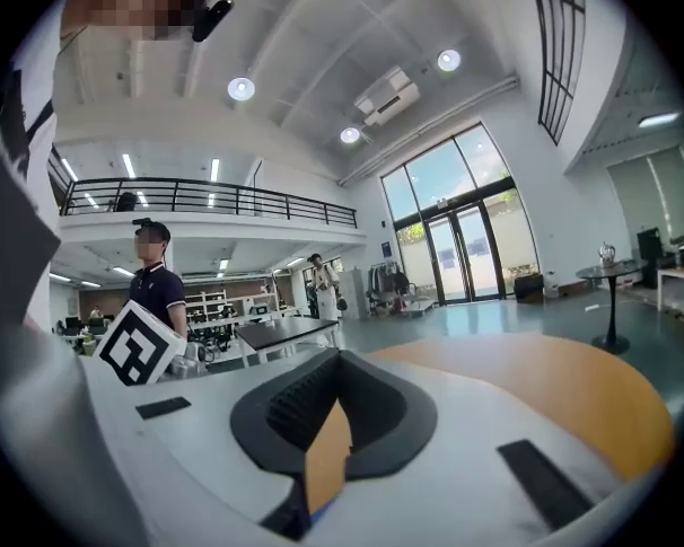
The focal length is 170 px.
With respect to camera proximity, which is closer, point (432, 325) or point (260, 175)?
point (432, 325)

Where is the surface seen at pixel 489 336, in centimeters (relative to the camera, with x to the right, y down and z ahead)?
(55.3, 24.4, 50.7)

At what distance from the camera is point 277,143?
3566mm

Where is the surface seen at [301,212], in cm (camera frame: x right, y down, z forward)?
(-98.2, -148.9, 395.6)

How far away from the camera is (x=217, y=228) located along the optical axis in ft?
7.79

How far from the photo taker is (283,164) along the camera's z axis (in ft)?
12.56

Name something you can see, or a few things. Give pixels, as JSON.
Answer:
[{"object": "table", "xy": [527, 385]}]

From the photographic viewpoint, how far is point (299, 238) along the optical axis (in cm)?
349.2

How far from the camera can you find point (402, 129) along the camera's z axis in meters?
3.35

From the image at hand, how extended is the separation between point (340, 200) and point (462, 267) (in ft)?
12.38

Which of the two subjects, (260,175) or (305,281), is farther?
(305,281)

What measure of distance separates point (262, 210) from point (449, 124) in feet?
15.35

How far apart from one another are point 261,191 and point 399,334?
3895 mm

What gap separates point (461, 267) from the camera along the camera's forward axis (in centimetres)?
339.3

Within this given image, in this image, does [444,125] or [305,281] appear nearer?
[444,125]

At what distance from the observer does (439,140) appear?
3.12 meters

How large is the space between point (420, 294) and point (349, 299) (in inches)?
79.00

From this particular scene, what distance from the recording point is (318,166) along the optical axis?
4.37 m
